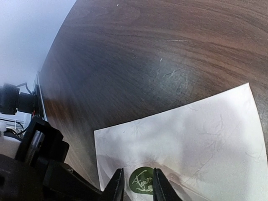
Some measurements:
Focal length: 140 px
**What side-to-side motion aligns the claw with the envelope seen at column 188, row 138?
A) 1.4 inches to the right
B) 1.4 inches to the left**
A

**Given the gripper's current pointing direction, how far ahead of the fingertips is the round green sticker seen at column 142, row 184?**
0.2 inches.

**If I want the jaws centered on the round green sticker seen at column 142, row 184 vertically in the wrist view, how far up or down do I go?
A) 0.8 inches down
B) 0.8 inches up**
A

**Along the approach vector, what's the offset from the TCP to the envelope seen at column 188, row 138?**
0.5 inches.

